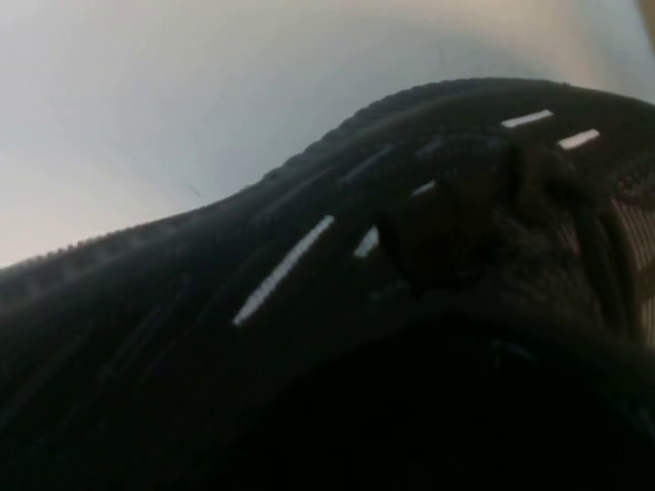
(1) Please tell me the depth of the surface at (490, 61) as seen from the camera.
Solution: 24.2cm
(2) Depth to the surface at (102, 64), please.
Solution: 24.1cm
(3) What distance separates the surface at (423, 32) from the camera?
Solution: 24.1cm
